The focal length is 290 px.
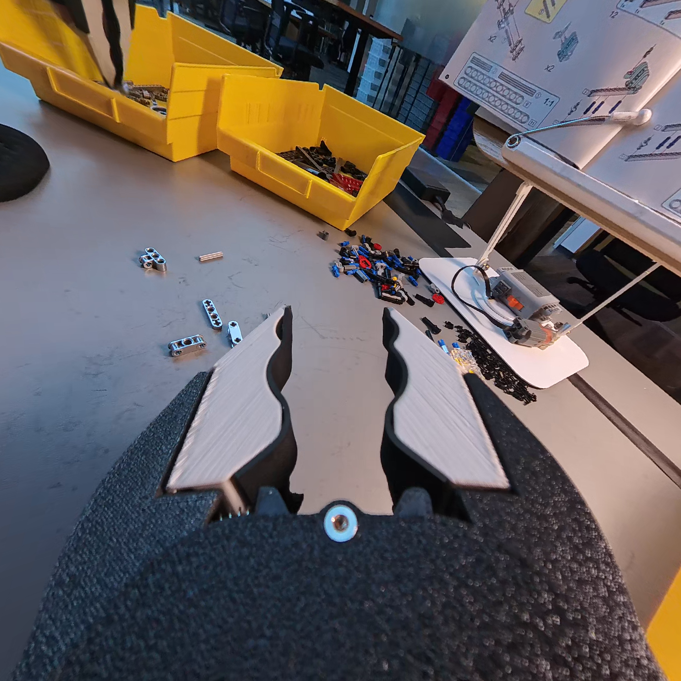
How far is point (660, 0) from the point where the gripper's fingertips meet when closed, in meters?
0.350

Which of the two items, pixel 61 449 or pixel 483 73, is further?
pixel 483 73

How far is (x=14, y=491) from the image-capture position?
130 millimetres

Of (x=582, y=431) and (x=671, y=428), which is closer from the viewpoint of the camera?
(x=582, y=431)

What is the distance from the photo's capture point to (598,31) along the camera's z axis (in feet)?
0.778

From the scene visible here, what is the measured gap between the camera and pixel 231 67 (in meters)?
0.370

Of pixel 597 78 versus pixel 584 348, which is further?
pixel 584 348

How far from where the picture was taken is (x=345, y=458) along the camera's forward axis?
0.626 ft

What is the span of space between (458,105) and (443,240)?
17.512 feet

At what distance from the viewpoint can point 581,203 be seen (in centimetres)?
26.4

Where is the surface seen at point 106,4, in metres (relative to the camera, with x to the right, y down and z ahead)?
(-0.270, -0.387, 0.329)

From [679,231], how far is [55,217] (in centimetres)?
50.3

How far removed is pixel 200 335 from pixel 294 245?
6.62 inches

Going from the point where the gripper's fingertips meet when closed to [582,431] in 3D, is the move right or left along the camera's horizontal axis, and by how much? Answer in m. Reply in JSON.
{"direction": "right", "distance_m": 0.243}

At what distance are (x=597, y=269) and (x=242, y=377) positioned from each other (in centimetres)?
208.8

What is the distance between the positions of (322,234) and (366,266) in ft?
0.234

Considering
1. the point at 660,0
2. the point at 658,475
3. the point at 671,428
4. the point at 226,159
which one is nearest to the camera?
the point at 660,0

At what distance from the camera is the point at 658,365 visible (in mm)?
2092

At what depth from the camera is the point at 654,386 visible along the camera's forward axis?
1.311 feet

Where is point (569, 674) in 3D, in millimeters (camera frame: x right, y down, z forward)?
(30, 43, 37)

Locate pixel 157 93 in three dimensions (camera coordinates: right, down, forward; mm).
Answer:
(-306, -413, 479)

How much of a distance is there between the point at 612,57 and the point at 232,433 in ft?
1.294

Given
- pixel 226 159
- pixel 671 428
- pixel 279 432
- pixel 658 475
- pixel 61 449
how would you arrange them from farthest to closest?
pixel 226 159
pixel 671 428
pixel 658 475
pixel 61 449
pixel 279 432

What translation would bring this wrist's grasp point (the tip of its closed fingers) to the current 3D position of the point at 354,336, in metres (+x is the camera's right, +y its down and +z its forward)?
(0.013, 0.011, 0.117)

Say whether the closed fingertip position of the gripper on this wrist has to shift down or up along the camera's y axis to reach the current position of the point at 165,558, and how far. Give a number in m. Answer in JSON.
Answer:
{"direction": "down", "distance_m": 0.051}

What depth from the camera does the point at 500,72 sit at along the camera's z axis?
279 mm

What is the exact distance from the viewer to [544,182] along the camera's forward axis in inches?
11.33
